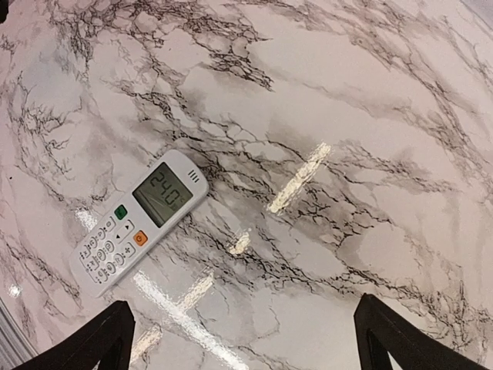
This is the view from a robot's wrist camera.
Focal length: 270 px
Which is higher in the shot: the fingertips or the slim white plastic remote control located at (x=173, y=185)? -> the slim white plastic remote control located at (x=173, y=185)
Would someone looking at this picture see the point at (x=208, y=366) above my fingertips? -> no
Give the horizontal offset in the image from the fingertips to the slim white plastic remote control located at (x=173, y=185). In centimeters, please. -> 5.2 cm to the left
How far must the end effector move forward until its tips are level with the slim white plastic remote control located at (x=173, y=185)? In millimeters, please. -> 111 mm
